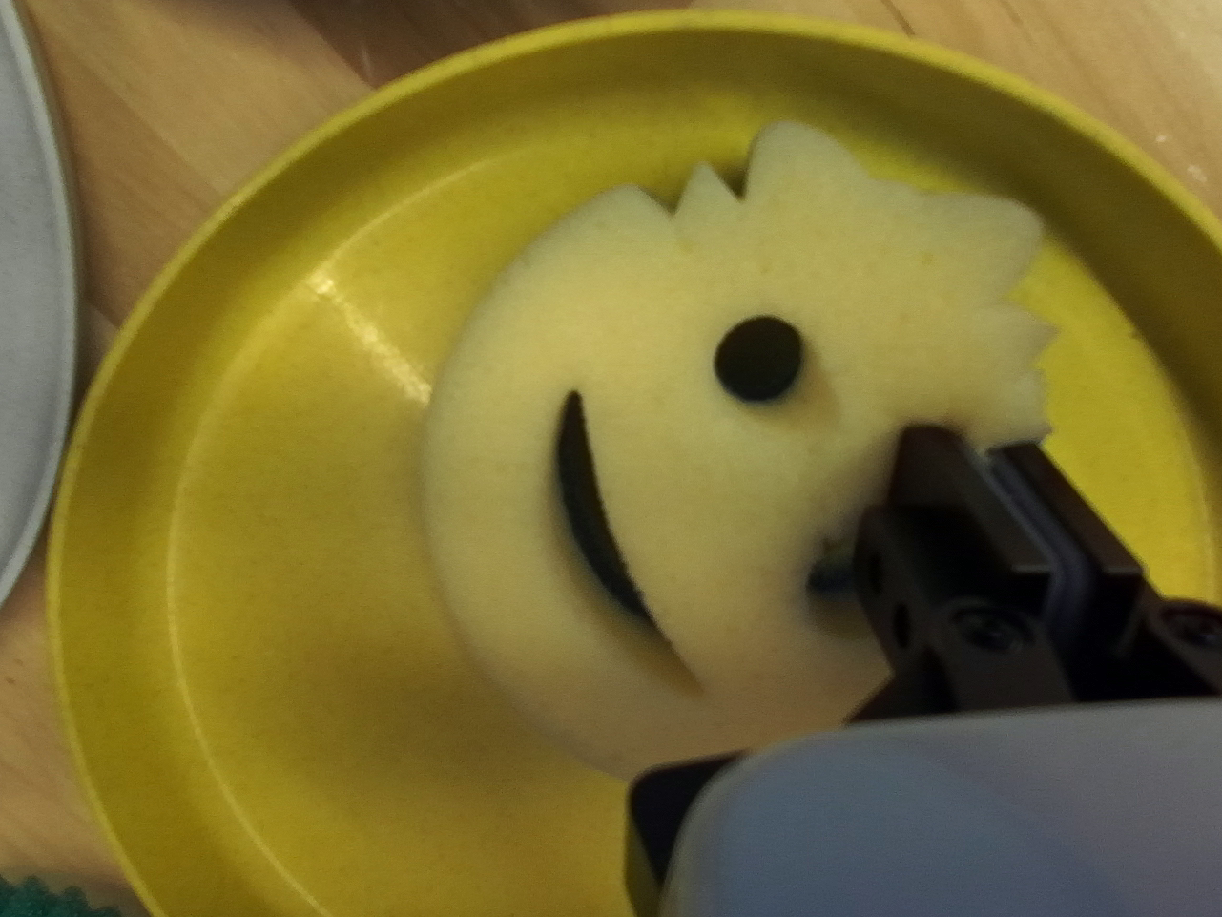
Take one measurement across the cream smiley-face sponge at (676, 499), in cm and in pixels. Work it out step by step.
Physical size ~ 10.5 cm
Opposite edges: (533, 720), (883, 180)
Size in the image = sqrt((883 - 533)**2 + (720 - 180)**2) = 644 px
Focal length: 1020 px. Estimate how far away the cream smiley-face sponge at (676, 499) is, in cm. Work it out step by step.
Distance from the camera = focal length * physical size / size in the image = 1020 * 10.5 / 644 = 16.6 cm
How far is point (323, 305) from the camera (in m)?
0.199
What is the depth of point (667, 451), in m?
0.163
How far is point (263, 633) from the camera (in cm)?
22.5
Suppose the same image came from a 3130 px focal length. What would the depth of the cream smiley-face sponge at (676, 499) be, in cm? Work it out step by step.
Distance from the camera = focal length * physical size / size in the image = 3130 * 10.5 / 644 = 51.0 cm
